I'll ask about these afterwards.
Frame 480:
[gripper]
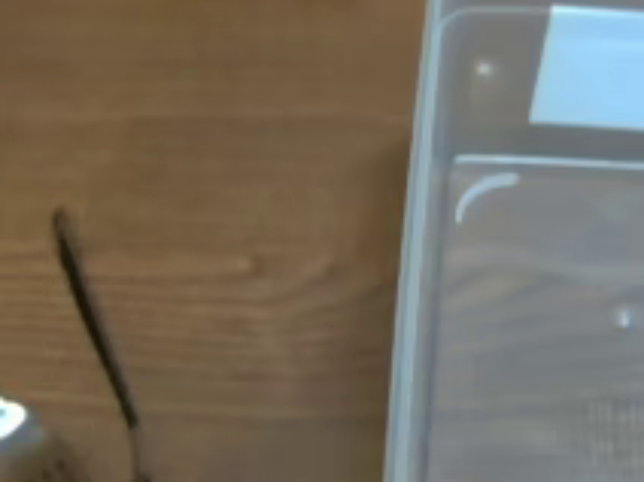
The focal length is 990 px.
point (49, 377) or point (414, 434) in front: point (414, 434)
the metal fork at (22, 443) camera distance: 15.4 inches
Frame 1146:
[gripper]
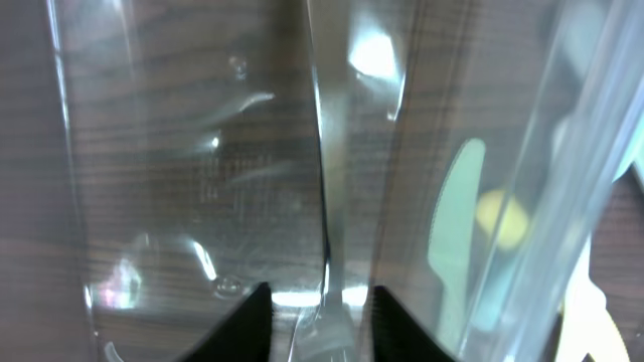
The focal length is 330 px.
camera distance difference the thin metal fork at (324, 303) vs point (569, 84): 1.5 inches
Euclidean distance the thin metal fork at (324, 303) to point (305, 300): 0.5 inches
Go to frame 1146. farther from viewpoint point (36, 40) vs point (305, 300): point (305, 300)
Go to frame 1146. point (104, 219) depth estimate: 6.8 inches
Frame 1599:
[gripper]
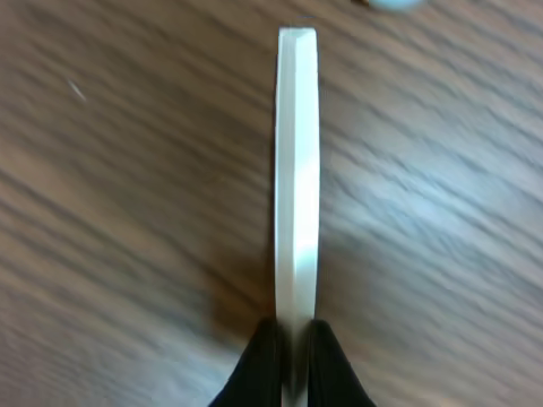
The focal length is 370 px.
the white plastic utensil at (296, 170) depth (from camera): 3.6 inches
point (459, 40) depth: 3.4 inches
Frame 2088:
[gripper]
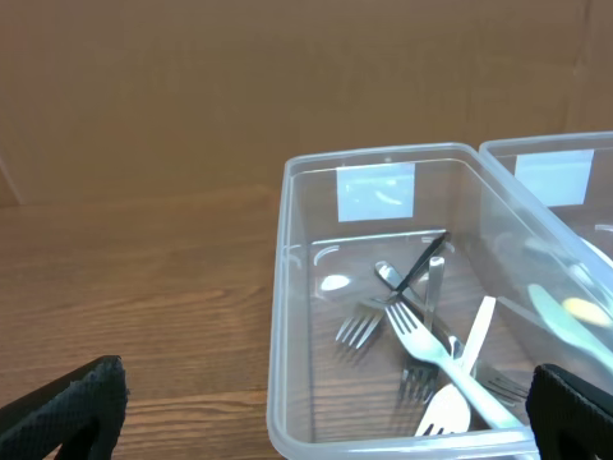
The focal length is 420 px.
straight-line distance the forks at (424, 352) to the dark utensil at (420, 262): 5.0 inches
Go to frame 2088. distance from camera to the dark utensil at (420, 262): 15.8 inches
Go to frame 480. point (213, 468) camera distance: 15.1 inches
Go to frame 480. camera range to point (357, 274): 17.3 inches
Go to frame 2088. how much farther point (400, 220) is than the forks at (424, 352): 6.3 inches
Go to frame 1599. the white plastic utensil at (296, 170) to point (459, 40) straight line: 2.0 inches
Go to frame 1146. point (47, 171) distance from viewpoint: 6.4 inches
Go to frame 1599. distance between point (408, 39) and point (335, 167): 1.4 inches
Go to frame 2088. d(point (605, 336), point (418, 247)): 8.8 inches
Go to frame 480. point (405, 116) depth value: 19.6 inches
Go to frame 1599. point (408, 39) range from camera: 3.5 inches
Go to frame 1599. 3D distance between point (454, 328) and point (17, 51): 5.3 inches
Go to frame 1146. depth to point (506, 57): 6.0 inches
